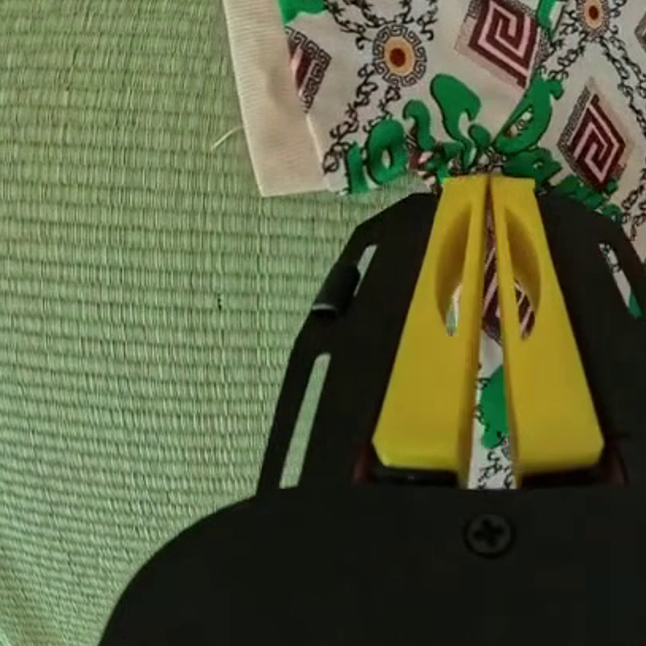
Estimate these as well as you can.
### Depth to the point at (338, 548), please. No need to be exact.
Approx. 6 centimetres

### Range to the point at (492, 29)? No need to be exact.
Approx. 17 centimetres

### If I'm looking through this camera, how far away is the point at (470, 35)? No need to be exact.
Approx. 18 centimetres

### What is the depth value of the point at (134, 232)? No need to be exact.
Approx. 20 centimetres

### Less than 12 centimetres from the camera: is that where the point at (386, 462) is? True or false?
True

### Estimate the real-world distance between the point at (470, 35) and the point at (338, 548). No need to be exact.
Approx. 21 centimetres

